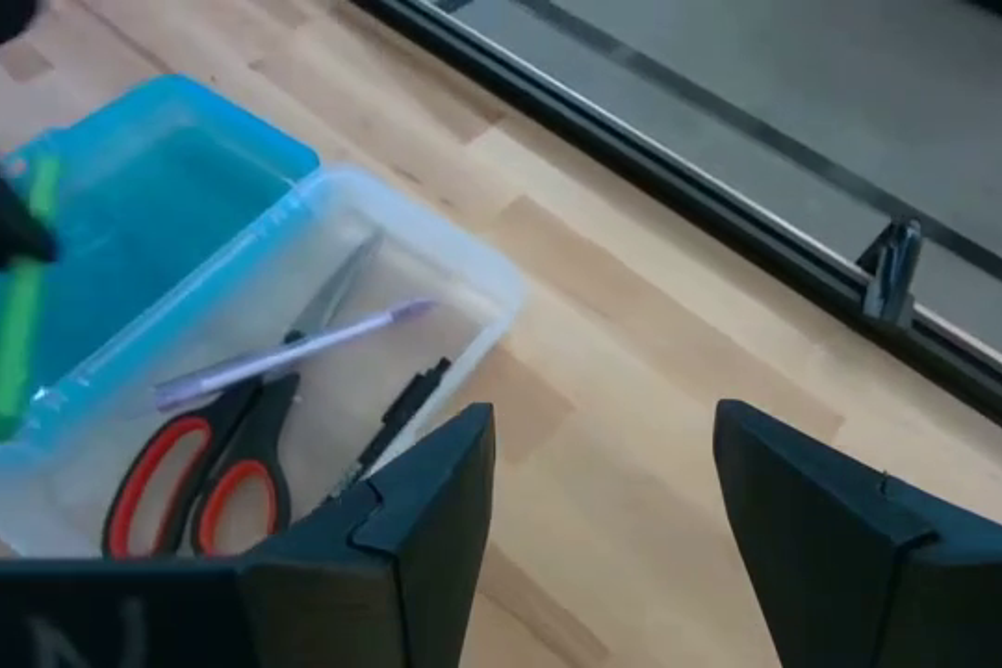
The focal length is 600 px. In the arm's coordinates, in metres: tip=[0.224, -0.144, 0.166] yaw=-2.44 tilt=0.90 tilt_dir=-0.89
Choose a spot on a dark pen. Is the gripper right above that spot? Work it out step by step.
Dark pen: pixel (401, 403)
Where the gripper would land: (575, 589)
Error right in the picture ~ -0.083 m
Error up in the picture ~ 0.080 m
Picture right, in the arm's axes = (cos(yaw), sin(yaw)) = (cos(-2.44), sin(-2.44)) = (-0.764, -0.645)
Picture up, in the arm's axes = (-sin(yaw), cos(yaw)) = (0.645, -0.764)
Move = error right * picture right + error up * picture up = -0.083 * (-0.764, -0.645) + 0.080 * (0.645, -0.764) = (0.115, -0.008) m
Goal = tip + move = (0.224, -0.144) + (0.115, -0.008) = (0.339, -0.152) m
Distance to move = sqrt(0.115**2 + (-0.008)**2) = 0.115 m
Lined up (within 0.02 m)? 0.115 >= 0.02, so no
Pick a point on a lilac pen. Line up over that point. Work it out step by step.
Lilac pen: pixel (297, 349)
Where the gripper would land: (575, 589)
Error right in the picture ~ -0.133 m
Error up in the picture ~ 0.102 m
Picture right, in the arm's axes = (cos(yaw), sin(yaw)) = (cos(-2.44), sin(-2.44)) = (-0.764, -0.645)
Picture up, in the arm's axes = (-sin(yaw), cos(yaw)) = (0.645, -0.764)
Move = error right * picture right + error up * picture up = -0.133 * (-0.764, -0.645) + 0.102 * (0.645, -0.764) = (0.167, 0.008) m
Goal = tip + move = (0.224, -0.144) + (0.167, 0.008) = (0.391, -0.136) m
Distance to move = sqrt(0.167**2 + 0.008**2) = 0.167 m
Lined up already (within 0.02 m)? 0.167 >= 0.02, so no
